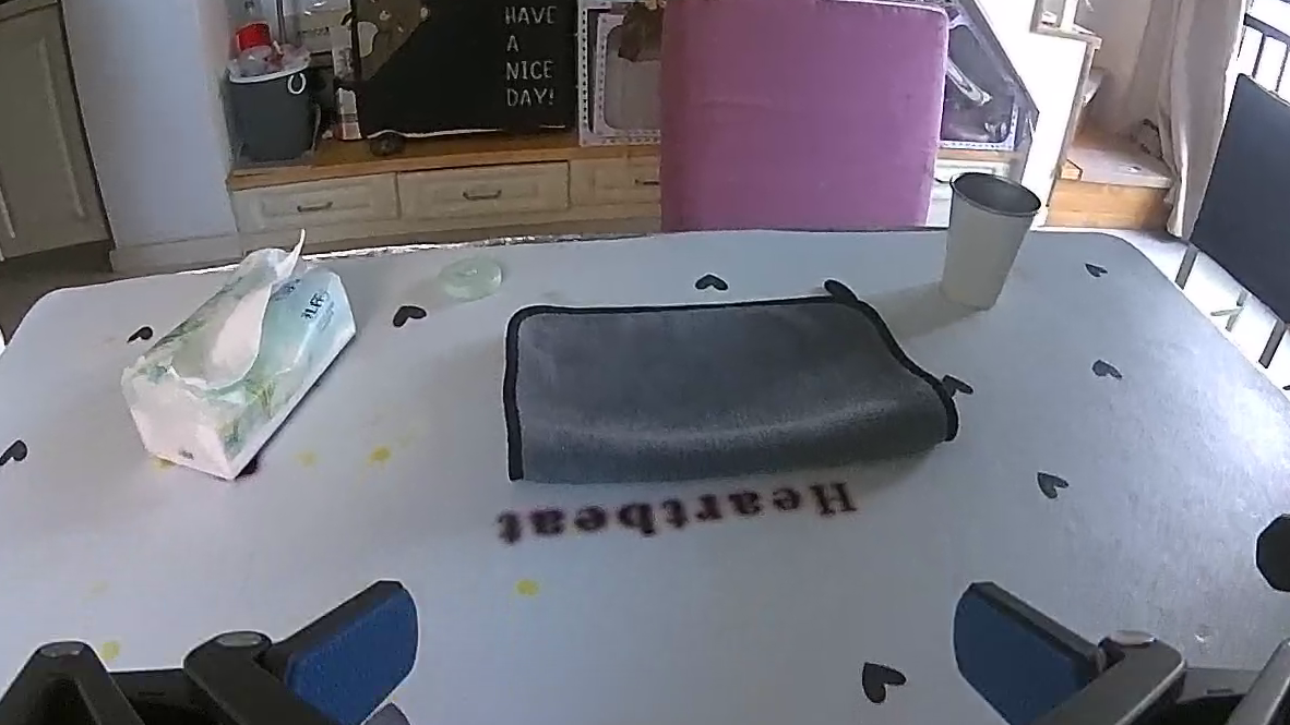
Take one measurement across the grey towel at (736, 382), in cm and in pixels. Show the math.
Real size ≈ 29.3 cm
Edge pixels: (505, 402), (919, 367)
Size in pixels = √((919 − 505)² + (402 − 367)²) = 415 px
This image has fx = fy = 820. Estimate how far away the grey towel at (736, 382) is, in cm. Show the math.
Depth = focal length × real size ÷ size in pixels = 820 × 29.3 ÷ 415 = 57.9 cm
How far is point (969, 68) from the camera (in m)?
2.170
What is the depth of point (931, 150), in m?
2.071
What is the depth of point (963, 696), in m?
0.392
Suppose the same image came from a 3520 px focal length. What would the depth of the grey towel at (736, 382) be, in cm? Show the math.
Depth = focal length × real size ÷ size in pixels = 3520 × 29.3 ÷ 415 = 248.5 cm
